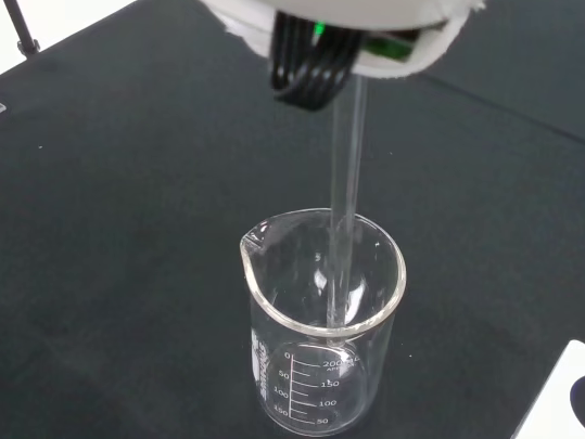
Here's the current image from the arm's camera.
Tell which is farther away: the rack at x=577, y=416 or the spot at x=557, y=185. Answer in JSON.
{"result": "spot at x=557, y=185"}
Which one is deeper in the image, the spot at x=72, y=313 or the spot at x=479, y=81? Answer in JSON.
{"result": "spot at x=479, y=81"}
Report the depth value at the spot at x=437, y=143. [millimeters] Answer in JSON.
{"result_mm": 493}
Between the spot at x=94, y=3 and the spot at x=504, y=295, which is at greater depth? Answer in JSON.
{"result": "spot at x=94, y=3"}
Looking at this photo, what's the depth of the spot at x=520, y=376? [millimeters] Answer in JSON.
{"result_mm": 363}
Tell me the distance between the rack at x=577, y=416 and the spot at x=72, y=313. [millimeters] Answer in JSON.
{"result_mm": 269}
